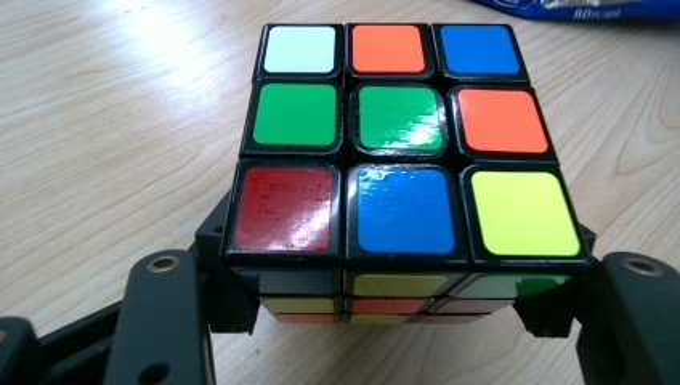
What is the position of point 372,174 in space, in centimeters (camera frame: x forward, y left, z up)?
(6.5, -0.6, 0.3)

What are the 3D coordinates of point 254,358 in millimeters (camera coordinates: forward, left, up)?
(114, 28, -55)

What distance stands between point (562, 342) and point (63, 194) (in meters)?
0.203

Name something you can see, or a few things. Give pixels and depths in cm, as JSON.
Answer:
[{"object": "scrambled colour cube", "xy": [401, 151], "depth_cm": 6.8}]

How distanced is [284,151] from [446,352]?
9.0 centimetres

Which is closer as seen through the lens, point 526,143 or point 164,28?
point 526,143

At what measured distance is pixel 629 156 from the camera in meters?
0.161

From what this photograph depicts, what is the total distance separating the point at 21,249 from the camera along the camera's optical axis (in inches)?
5.30

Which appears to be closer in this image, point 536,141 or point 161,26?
point 536,141

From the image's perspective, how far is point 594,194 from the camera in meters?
0.150

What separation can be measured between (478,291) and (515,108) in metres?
0.038

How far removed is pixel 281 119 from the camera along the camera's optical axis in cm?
7.2

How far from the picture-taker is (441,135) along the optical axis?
6.9cm

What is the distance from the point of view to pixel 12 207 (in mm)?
145

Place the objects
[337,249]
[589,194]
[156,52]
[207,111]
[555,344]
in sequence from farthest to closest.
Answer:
[156,52], [207,111], [589,194], [555,344], [337,249]

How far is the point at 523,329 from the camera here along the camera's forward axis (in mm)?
119

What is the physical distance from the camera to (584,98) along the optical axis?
0.599ft

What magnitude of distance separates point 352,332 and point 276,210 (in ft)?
0.241
